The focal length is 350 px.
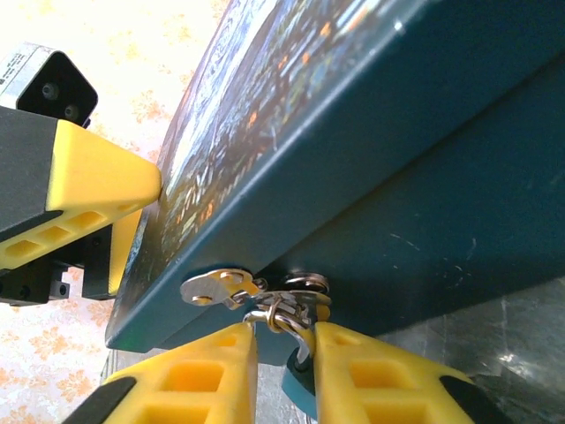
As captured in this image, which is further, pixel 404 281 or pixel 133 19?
pixel 133 19

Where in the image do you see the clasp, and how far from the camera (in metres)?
[216,287], 0.077 metres

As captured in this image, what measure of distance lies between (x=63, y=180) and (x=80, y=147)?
0.047 ft

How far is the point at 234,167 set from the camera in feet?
0.206

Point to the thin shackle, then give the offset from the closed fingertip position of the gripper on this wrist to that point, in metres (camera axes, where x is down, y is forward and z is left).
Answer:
[278, 316], offset (-0.009, -0.009, 0.002)

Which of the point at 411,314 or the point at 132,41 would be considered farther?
the point at 132,41

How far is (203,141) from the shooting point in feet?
0.311

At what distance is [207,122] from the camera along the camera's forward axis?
0.099 metres

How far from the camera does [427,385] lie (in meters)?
0.062

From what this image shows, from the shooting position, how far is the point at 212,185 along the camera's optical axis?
0.071 m

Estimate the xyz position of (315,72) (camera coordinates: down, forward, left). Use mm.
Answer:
(-18, 45, -4)

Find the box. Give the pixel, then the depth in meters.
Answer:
(371, 132), 0.043 meters

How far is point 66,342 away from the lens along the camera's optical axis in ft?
1.914

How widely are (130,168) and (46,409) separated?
678 millimetres

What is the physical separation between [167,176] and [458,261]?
0.106 m

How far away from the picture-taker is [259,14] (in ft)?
0.295

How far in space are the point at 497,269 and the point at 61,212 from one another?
0.416ft

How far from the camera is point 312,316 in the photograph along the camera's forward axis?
0.290 ft

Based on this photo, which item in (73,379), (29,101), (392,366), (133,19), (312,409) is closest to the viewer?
(392,366)

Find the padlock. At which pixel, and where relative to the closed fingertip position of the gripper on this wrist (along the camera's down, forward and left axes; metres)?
(297, 389), offset (0.015, 0.003, -0.003)

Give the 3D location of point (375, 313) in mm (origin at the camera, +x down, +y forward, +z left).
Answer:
(30, 100, -26)
